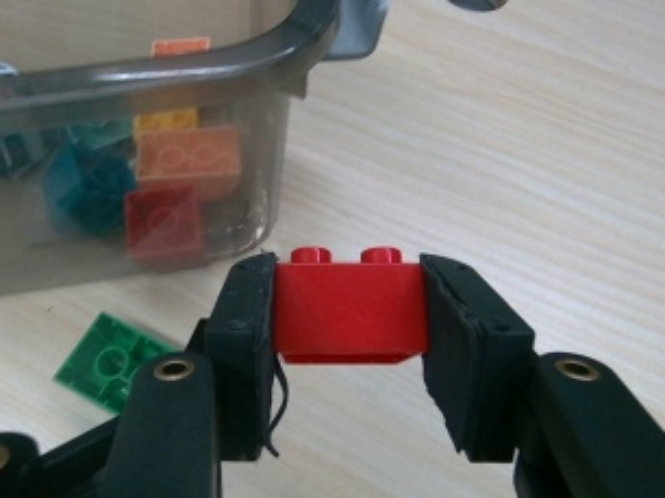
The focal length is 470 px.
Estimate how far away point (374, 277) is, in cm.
9.6
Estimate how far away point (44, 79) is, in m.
0.106
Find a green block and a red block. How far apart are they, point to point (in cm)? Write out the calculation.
Green block: at (114, 349), depth ~ 18.7 cm
Red block: at (348, 305), depth ~ 9.5 cm
Difference in the image plane ~ 8.9 cm
Depth difference = 18.7 - 9.5 = 9.2 cm
Total distance = sqrt(difference in the image plane**2 + depth difference**2) = sqrt(8.9**2 + 9.2**2) = 12.8 cm
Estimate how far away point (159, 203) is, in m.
0.176
